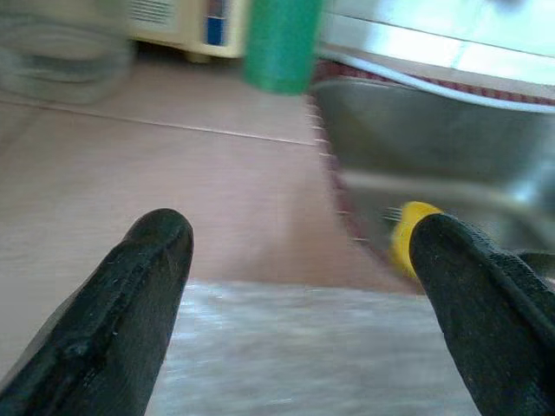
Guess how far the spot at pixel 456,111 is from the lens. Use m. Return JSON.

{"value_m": 0.430}

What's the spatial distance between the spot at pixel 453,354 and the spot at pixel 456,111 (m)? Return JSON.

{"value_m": 0.421}

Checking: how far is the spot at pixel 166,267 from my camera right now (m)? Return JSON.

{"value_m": 0.080}

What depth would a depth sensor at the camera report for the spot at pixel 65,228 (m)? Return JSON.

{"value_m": 0.155}

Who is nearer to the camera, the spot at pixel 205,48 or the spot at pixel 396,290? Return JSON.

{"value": "spot at pixel 396,290"}

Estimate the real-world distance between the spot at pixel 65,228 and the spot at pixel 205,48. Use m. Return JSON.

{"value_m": 0.186}

